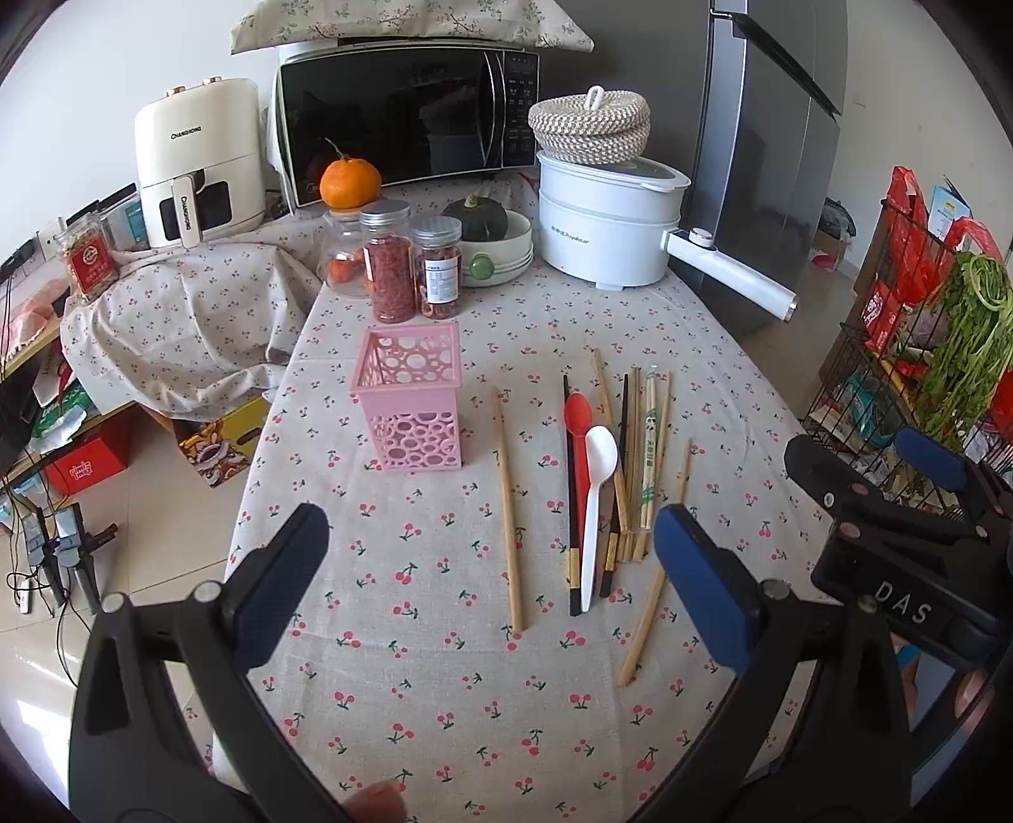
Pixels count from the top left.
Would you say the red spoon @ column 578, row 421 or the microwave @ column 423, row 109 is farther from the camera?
microwave
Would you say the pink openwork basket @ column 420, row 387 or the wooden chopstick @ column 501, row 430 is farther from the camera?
wooden chopstick
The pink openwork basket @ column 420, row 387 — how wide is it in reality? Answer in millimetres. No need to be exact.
69
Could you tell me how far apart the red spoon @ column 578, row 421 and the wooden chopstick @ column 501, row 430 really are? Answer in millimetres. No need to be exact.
71
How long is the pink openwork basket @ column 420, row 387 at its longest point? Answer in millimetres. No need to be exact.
118
